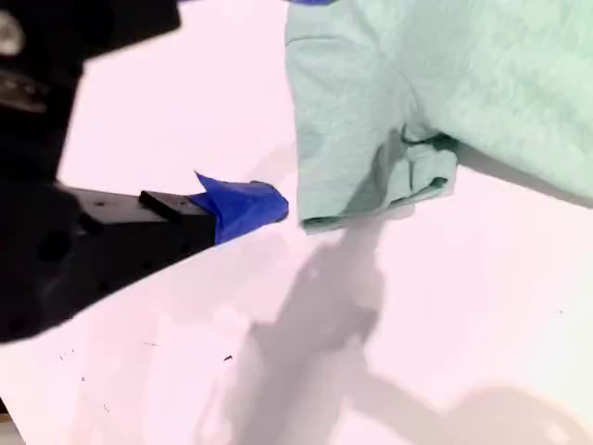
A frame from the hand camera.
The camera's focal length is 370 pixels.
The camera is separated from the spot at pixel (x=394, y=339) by 11.6 cm.
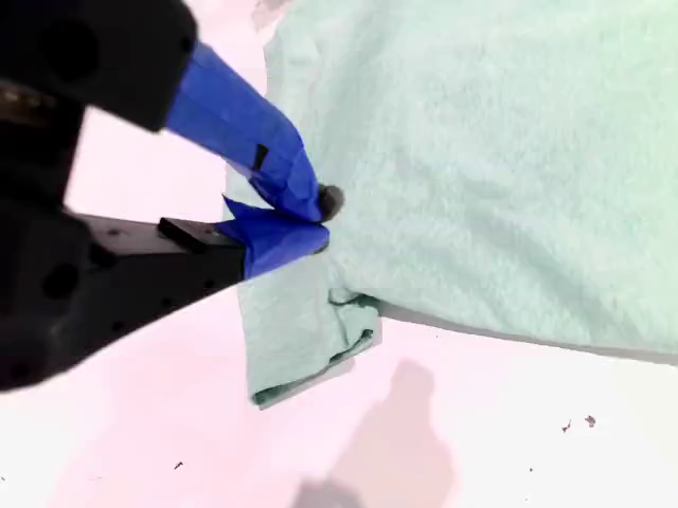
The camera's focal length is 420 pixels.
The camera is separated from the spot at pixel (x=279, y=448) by 16.4 cm.
